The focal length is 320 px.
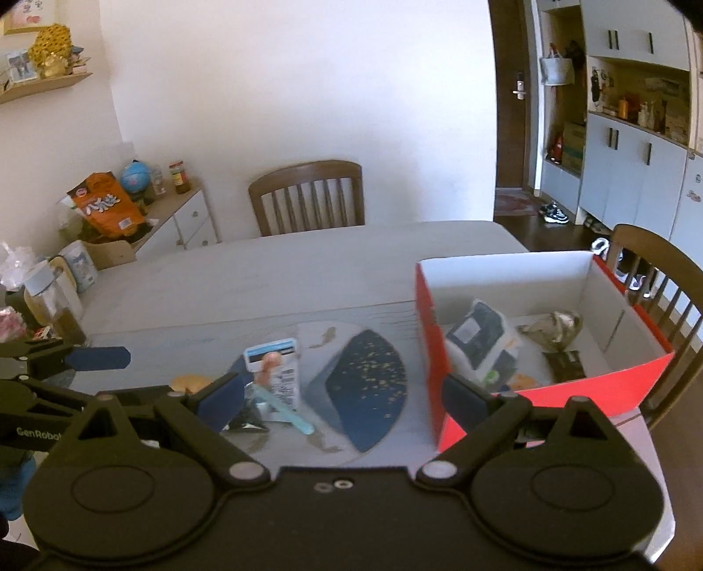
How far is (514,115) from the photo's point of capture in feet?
7.876

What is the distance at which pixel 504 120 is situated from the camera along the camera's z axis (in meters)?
2.439

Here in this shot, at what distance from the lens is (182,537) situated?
0.035m

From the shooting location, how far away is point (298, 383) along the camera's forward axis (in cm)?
39.9

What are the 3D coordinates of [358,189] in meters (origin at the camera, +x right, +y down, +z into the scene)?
(0.060, -0.442, 1.253)

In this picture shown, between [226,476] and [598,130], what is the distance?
2.706m

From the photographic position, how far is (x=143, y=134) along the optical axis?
111.5 centimetres

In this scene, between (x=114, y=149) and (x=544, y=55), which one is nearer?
(x=114, y=149)

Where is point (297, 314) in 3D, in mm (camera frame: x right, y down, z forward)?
(-74, 22, 526)

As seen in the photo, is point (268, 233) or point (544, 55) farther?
point (544, 55)

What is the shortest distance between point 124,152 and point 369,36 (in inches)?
45.17

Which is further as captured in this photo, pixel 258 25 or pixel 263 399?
pixel 258 25

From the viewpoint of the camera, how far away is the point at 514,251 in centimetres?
59.9

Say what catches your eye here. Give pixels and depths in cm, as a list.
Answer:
- dark-and-white pouch (478,347): 35.5 cm
- small black packet (567,365): 32.5 cm
- crumpled foil wrapper (556,327): 36.5 cm

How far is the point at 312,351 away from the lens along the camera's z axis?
0.455 metres

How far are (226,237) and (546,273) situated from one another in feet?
4.467

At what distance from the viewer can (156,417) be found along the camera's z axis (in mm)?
76

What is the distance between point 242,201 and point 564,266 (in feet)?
4.210
